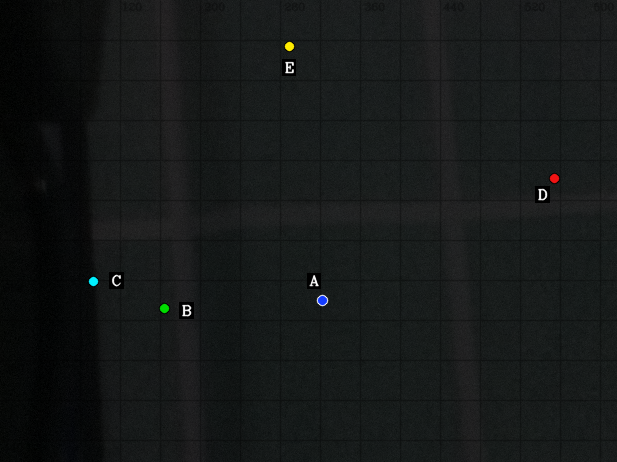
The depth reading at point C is 17.1 cm.
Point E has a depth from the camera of 17.8 cm.
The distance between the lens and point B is 17.1 cm.
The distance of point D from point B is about 5.8 cm.
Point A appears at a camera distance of 17.2 cm.
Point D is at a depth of 17.8 cm.
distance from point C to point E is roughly 4.3 cm
